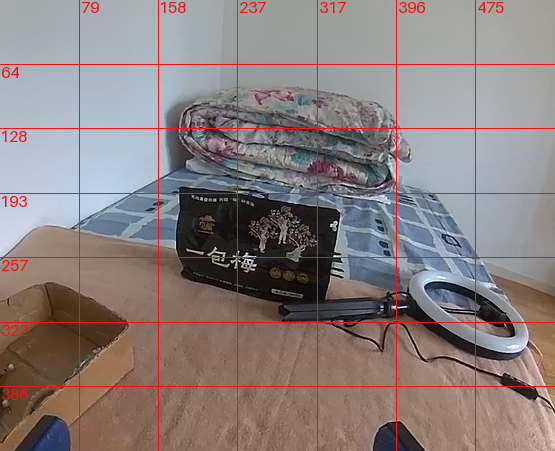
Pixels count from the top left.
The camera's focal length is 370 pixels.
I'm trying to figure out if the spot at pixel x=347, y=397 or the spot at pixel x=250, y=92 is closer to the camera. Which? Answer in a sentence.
The spot at pixel x=347, y=397 is closer.
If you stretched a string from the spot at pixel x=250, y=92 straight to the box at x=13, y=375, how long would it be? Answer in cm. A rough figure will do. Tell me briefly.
Looks like 105 cm.
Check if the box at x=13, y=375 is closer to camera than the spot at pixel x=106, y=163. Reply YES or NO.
YES
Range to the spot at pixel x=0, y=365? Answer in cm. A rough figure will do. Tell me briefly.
Maybe 32 cm.
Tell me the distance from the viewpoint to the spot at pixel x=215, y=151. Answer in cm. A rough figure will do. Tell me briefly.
About 119 cm.
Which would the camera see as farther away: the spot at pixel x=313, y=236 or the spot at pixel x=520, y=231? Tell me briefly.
Farther: the spot at pixel x=520, y=231
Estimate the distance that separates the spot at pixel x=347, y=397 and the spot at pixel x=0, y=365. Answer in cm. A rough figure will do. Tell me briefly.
Around 42 cm, point to point.
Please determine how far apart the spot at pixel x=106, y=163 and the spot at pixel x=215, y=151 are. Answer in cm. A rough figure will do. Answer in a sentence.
They're about 40 cm apart.
